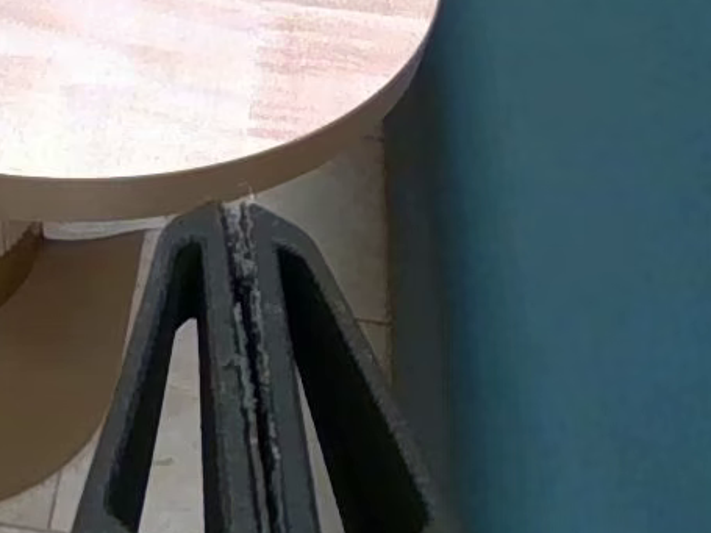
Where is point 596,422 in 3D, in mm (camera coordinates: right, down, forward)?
(132, 90, 614)

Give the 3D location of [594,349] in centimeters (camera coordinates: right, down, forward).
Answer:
(13.9, 5.1, 65.1)

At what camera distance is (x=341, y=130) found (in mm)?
332

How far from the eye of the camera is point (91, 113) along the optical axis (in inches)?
11.89

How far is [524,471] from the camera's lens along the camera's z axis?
0.590 meters

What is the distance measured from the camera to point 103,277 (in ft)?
3.637

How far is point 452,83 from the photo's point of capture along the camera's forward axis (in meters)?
0.815

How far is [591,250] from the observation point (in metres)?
0.707

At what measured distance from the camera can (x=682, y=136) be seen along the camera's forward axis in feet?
2.620

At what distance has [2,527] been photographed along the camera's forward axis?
2.916 feet

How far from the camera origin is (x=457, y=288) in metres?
0.705

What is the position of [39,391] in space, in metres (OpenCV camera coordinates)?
(-0.330, 0.131, 1.000)

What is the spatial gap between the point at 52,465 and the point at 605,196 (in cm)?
56.5
